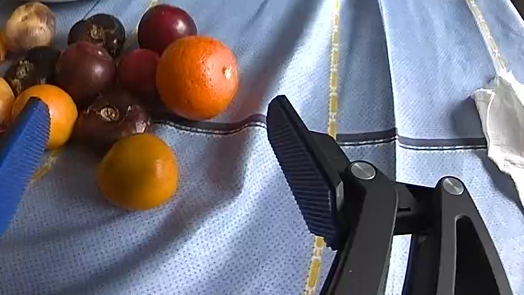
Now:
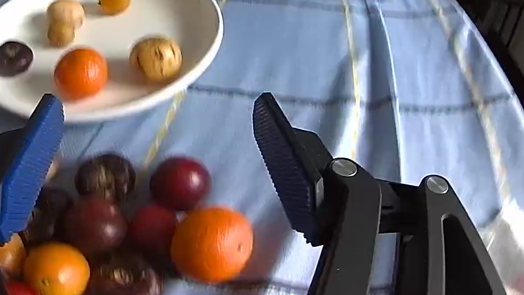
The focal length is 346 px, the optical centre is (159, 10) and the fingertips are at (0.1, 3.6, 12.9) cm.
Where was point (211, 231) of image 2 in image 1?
[192, 50]
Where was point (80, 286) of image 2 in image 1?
[67, 128]
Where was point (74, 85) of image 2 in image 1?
out of view
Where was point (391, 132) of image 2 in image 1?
[373, 1]
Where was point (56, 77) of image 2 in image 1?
out of view
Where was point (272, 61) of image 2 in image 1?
out of view
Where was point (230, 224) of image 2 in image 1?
[213, 47]
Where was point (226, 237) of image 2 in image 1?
[209, 57]
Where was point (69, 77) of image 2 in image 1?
out of view
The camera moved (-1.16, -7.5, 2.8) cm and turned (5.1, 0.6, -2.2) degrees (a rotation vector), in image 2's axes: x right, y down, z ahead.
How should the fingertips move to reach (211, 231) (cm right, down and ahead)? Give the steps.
Same point in image 1: (192, 50)
Lens distortion: too large to triangulate
Depth ≈ 14.9 cm
Right of the camera ≈ 2.6 cm
Down from the camera ≈ 11.3 cm
From the fingertips = (right, down, depth) - fingertips = (2.6, 11.3, 14.9) - (0.1, 3.6, 12.9) = (2.5, 7.7, 2.0) cm
Between the fingers? no
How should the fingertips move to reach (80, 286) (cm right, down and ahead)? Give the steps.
Same point in image 1: (67, 128)
Lens distortion: too large to triangulate
Depth ≈ 13.9 cm
Right of the camera ≈ -4.3 cm
Down from the camera ≈ 14.9 cm
From the fingertips = (right, down, depth) - fingertips = (-4.3, 14.9, 13.9) - (0.1, 3.6, 12.9) = (-4.4, 11.3, 1.0) cm
Between the fingers? no
